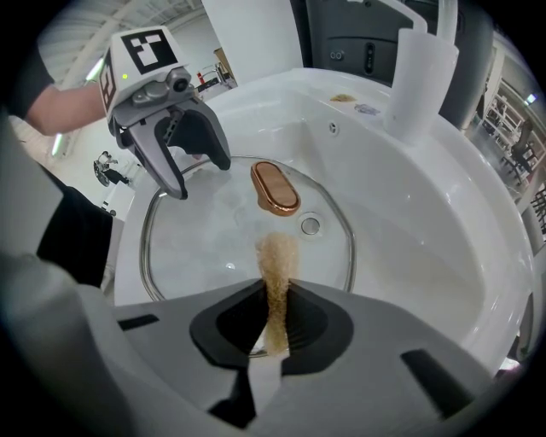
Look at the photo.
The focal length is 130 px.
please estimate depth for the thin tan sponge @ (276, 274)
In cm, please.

about 9 cm

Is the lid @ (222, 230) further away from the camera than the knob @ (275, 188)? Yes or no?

yes

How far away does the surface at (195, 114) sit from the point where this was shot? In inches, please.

about 5 in

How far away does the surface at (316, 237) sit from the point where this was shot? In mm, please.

about 247 mm

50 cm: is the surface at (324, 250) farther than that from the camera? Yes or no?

no

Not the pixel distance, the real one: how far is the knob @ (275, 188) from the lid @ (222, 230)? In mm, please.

about 209 mm

